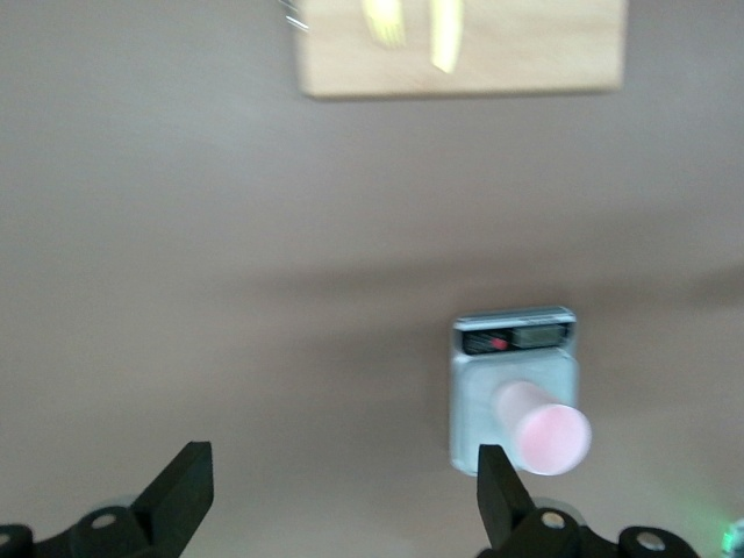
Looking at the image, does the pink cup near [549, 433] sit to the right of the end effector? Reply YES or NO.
YES
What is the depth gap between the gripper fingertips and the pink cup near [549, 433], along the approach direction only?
The pink cup near [549, 433] is 26.8 cm ahead.
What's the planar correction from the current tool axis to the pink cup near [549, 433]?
It's 18.0 cm right and 10.8 cm down.
